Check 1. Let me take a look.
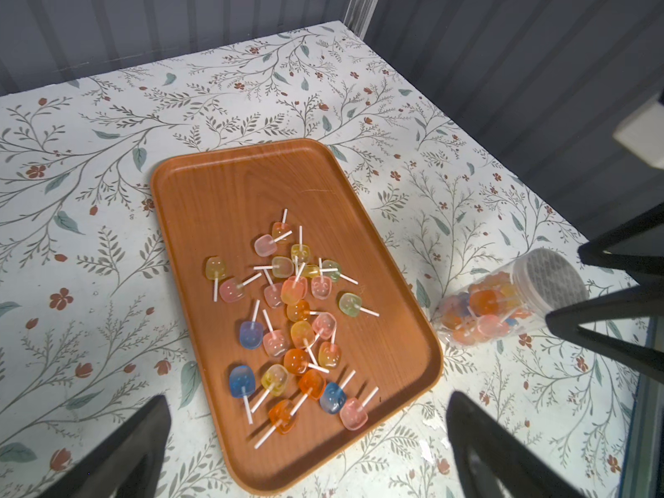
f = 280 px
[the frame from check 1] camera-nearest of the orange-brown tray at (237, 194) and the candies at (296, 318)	the candies
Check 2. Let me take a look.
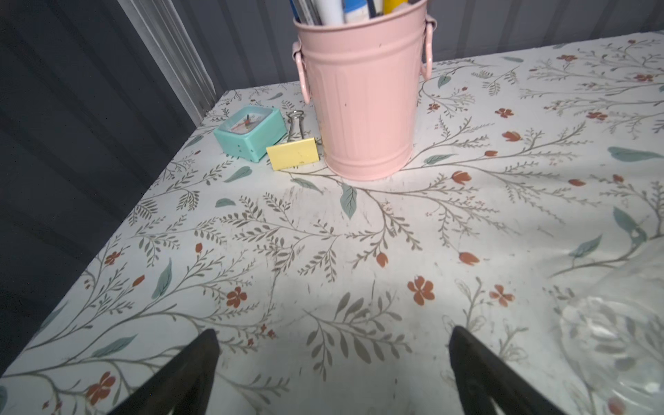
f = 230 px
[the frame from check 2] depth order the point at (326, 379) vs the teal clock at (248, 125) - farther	the teal clock at (248, 125)
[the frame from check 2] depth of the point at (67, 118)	247 millimetres
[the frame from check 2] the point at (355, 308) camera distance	151 millimetres
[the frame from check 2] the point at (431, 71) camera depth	171 millimetres
